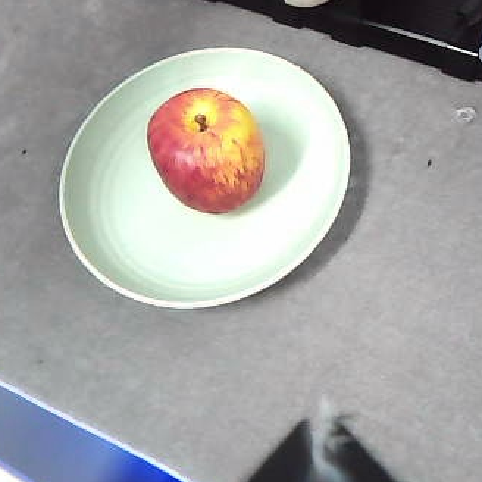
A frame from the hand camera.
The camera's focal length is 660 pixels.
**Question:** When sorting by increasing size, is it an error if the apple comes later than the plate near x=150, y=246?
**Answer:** Yes

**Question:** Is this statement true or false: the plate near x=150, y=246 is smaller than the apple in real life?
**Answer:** False

